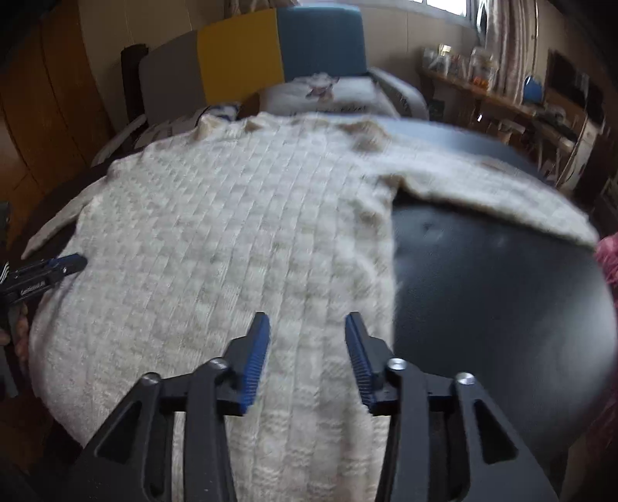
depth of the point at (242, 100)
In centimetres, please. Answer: about 89.0 centimetres
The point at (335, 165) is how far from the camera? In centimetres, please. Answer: about 26.7 centimetres
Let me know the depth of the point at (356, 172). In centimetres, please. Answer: about 25.4 centimetres
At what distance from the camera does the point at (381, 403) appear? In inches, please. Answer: about 2.5 inches
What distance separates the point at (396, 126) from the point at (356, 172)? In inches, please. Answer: about 8.1 inches
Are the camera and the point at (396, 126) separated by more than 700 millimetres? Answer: no
